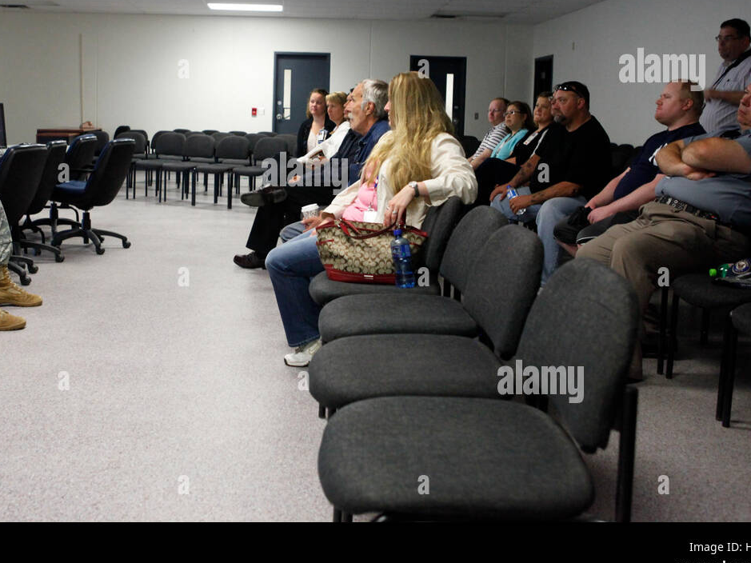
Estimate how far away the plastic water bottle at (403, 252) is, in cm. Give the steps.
Edges: (398, 225), (406, 288)
Physical size ≈ 23.4 cm
Apparent size = √((406 - 398)² + (288 - 225)²) = 64 px
Focal length ≈ 710 px
Distance from the camera = focal length × physical size / apparent size = 710 × 23.4 / 64 = 259.6 cm
